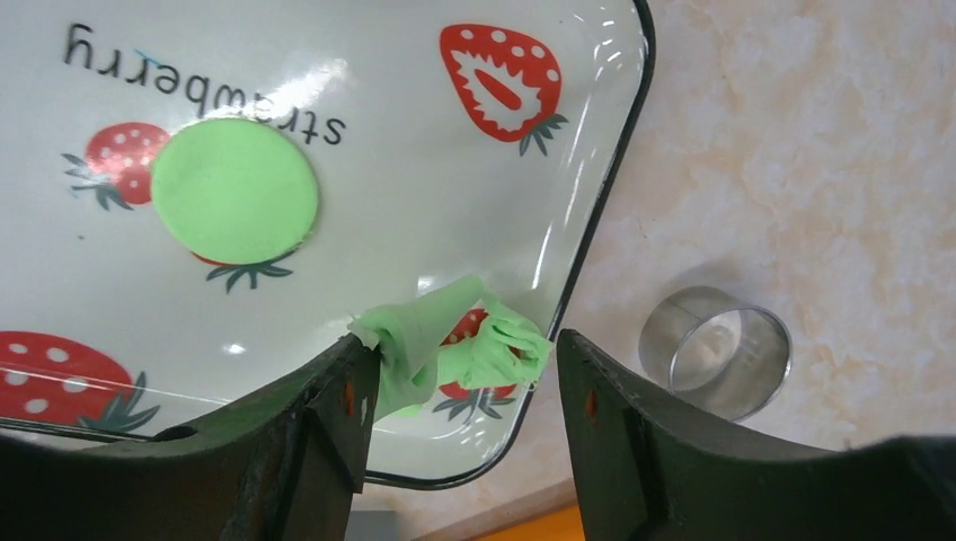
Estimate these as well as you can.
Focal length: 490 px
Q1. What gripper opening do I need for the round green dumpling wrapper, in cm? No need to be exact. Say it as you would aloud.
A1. Seven centimetres.

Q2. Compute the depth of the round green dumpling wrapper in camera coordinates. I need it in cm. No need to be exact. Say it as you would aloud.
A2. Twenty-one centimetres.

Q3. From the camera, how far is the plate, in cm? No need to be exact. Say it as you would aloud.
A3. Twenty-two centimetres.

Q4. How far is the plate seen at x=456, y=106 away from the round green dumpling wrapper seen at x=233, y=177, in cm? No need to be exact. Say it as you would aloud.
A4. Ten centimetres.

